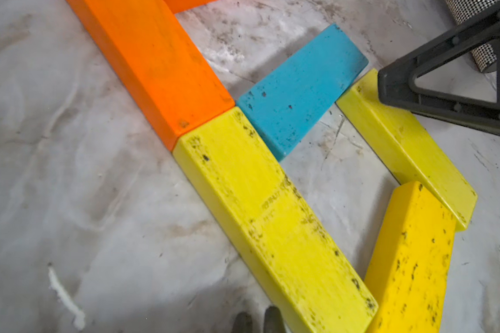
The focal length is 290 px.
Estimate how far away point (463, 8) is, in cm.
25.9
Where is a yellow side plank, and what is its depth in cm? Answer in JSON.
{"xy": [302, 271], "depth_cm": 10.1}
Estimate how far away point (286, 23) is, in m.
0.17
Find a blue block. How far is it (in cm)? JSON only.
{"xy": [288, 101], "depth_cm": 12.7}
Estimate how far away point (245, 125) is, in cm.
11.3
